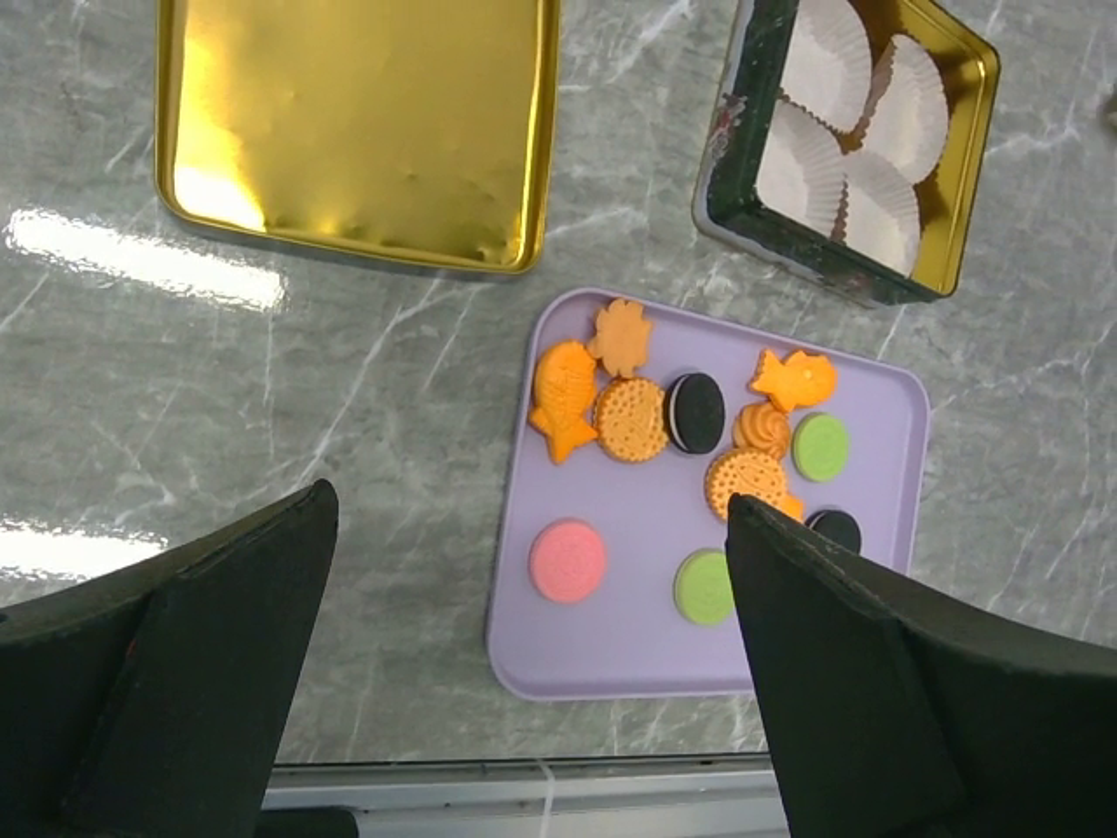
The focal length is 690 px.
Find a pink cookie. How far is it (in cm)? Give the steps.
Position in the image: (568, 550)
Edge pixels: (539, 589), (596, 532)
Size in the image = √((596 - 539)² + (589 - 532)²) = 81 px
True size ≈ 4.3 cm
Distance from the camera = focal length · true size / size in the image = 690 · 4.3 / 81 = 36.6 cm
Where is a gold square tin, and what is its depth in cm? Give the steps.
Position in the image: (355, 126)
Edge pixels: (158, 129), (552, 136)
Size in the image = √((552 - 158)² + (136 - 129)²) = 394 px
True size ≈ 18.2 cm
Distance from the camera = focal length · true size / size in the image = 690 · 18.2 / 394 = 31.9 cm
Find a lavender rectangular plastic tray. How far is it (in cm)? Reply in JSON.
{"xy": [622, 645], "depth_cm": 39.1}
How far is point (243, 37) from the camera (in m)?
0.297
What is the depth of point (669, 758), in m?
0.414
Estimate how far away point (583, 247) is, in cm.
37.4
